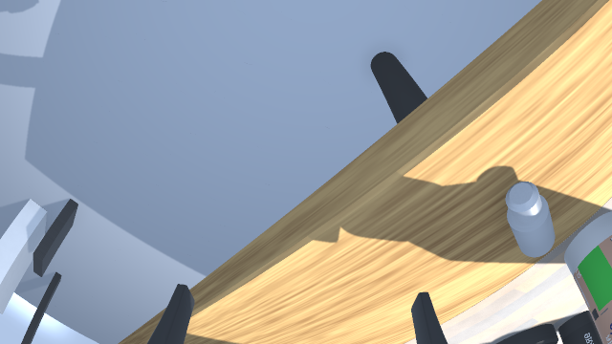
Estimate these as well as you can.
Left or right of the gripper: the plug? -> right
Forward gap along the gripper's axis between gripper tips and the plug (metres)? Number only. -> 0.013
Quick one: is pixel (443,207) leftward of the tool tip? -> no
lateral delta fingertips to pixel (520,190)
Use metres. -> 0.085 to the right
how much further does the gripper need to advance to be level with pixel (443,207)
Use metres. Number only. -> 0.030
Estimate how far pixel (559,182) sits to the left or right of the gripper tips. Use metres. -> 0.116 to the right
